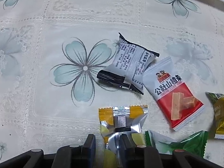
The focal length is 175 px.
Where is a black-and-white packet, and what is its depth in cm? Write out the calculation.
Location: (129, 61)
Edge pixels: (118, 87), (140, 45)
Span in the image = sqrt((140 - 118)^2 + (87 - 45)^2) = 47 px
Actual span: about 5.1 cm
Depth = focal length * actual span / span in the image = 175 * 5.1 / 47 = 19.0 cm
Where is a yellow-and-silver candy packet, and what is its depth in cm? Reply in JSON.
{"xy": [122, 122], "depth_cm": 17.7}
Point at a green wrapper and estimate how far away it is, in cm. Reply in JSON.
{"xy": [182, 144], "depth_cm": 15.7}
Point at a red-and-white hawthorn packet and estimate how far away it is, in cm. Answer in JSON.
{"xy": [173, 97], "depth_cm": 18.4}
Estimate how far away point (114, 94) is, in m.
0.192
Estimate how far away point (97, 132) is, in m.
0.184
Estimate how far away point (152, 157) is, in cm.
8.9
